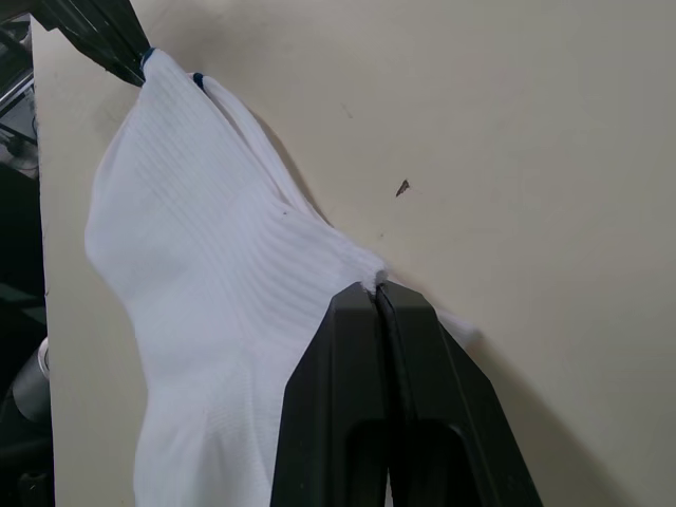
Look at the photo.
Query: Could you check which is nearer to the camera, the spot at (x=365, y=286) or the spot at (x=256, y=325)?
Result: The spot at (x=365, y=286) sits closer.
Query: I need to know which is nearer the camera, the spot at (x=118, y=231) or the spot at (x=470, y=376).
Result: The spot at (x=470, y=376) is closest.
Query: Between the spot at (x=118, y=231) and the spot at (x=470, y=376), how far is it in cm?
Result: Looks like 16.5cm.
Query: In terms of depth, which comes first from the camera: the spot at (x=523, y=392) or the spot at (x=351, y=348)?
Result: It looks like the spot at (x=351, y=348) is nearer.
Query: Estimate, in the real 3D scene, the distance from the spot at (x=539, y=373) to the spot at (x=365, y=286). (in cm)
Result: 4.7cm
